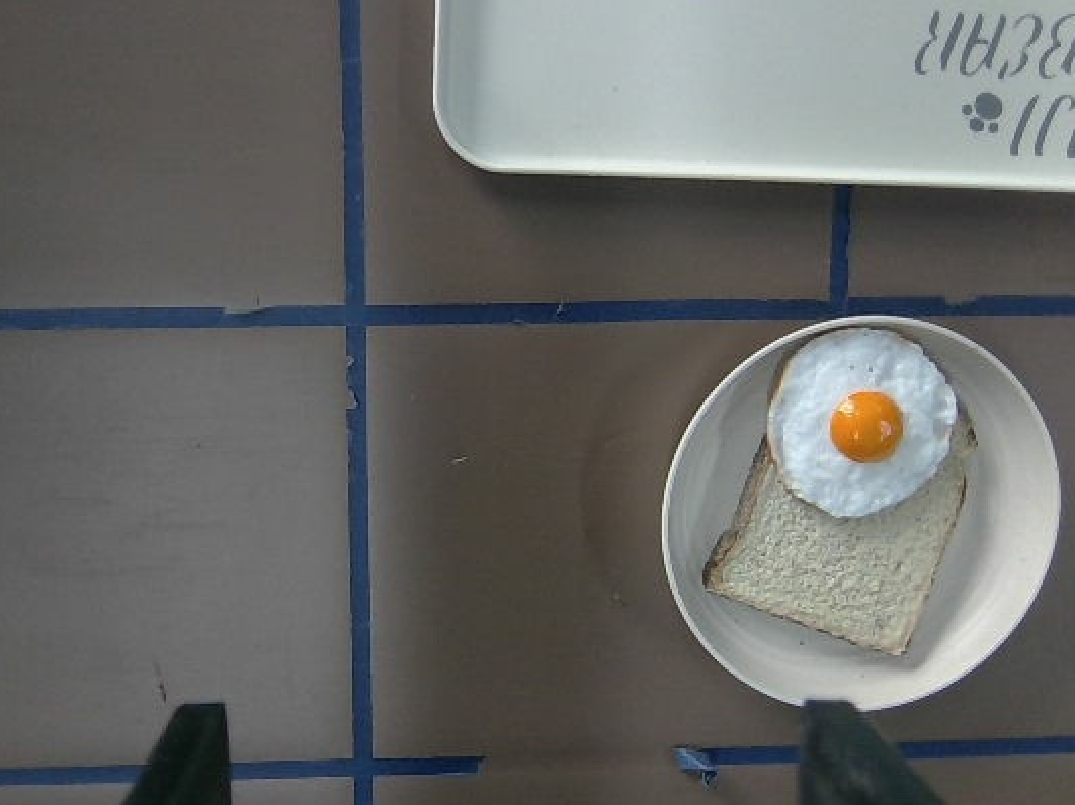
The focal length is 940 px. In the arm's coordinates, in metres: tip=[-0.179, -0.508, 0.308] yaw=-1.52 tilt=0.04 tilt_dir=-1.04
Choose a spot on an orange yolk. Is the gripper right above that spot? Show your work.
Orange yolk: pixel (865, 421)
Spot straight below the gripper: (438, 447)
Gap right in the image: about 0.199 m
Gap up in the image: about 0.012 m
Image right, in the arm's axes = (cos(yaw), sin(yaw)) = (cos(-1.52), sin(-1.52)) = (0.051, -0.999)
Image up, in the arm's axes = (-sin(yaw), cos(yaw)) = (0.999, 0.051)
Move = gap right * image right + gap up * image up = 0.199 * (0.051, -0.999) + 0.012 * (0.999, 0.051) = (0.022, -0.198) m
Target = tip + move = (-0.179, -0.508) + (0.022, -0.198) = (-0.157, -0.706) m
Distance to move = sqrt(0.022^2 + (-0.198)^2) = 0.199 m
Lined up (within 0.02 m)? 0.199 >= 0.02, so no
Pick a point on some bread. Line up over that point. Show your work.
Bread: pixel (843, 577)
Spot straight below the gripper: (438, 447)
Gap right in the image: about 0.200 m
Gap up in the image: about -0.069 m
Image right, in the arm's axes = (cos(yaw), sin(yaw)) = (cos(-1.52), sin(-1.52)) = (0.051, -0.999)
Image up, in the arm's axes = (-sin(yaw), cos(yaw)) = (0.999, 0.051)
Move = gap right * image right + gap up * image up = 0.200 * (0.051, -0.999) + (-0.069) * (0.999, 0.051) = (-0.059, -0.203) m
Target = tip + move = (-0.179, -0.508) + (-0.059, -0.203) = (-0.238, -0.711) m
Distance to move = sqrt((-0.059)^2 + (-0.203)^2) = 0.211 m
Lined up before the move (within 0.02 m)? 0.211 >= 0.02, so no
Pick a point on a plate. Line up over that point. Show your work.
Plate: pixel (997, 559)
Spot straight below the gripper: (438, 447)
Gap right in the image: about 0.281 m
Gap up in the image: about -0.063 m
Image right, in the arm's axes = (cos(yaw), sin(yaw)) = (cos(-1.52), sin(-1.52)) = (0.051, -0.999)
Image up, in the arm's axes = (-sin(yaw), cos(yaw)) = (0.999, 0.051)
Move = gap right * image right + gap up * image up = 0.281 * (0.051, -0.999) + (-0.063) * (0.999, 0.051) = (-0.049, -0.284) m
Target = tip + move = (-0.179, -0.508) + (-0.049, -0.284) = (-0.228, -0.792) m
Distance to move = sqrt((-0.049)^2 + (-0.284)^2) = 0.288 m
Lined up before the move (within 0.02 m)? 0.288 >= 0.02, so no
